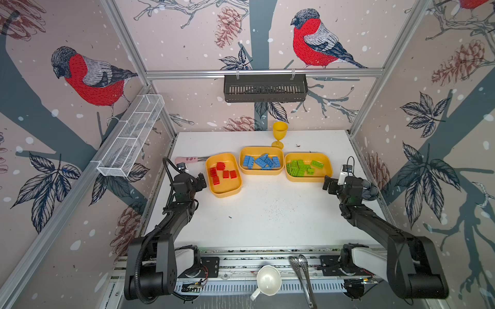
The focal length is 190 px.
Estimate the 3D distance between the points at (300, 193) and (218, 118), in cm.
68.7
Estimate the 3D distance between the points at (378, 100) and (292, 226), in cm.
83.2
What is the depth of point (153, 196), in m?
1.01
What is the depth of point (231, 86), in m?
0.98
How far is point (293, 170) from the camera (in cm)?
104.9
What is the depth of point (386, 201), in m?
0.97
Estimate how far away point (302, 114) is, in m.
1.20
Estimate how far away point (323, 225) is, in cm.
85.9
